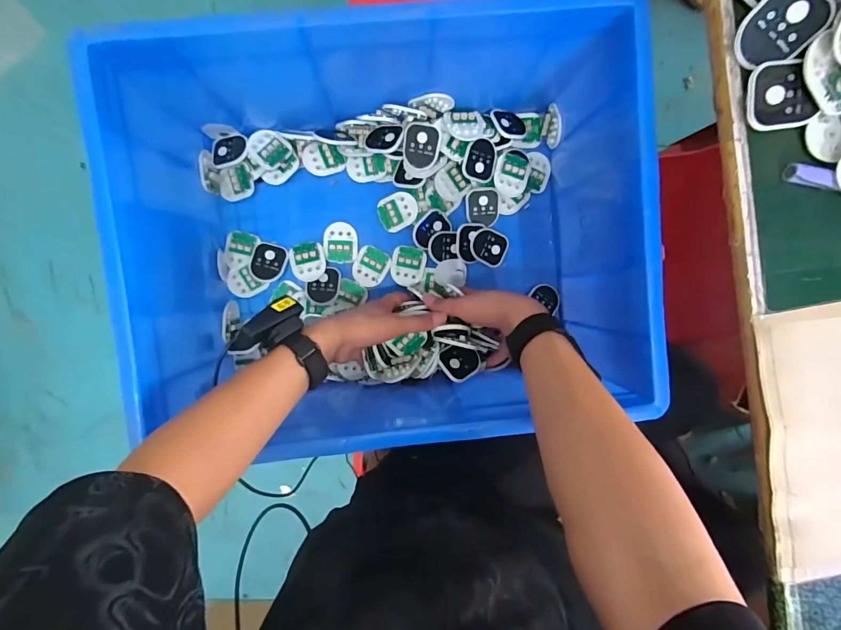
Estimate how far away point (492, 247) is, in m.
0.583
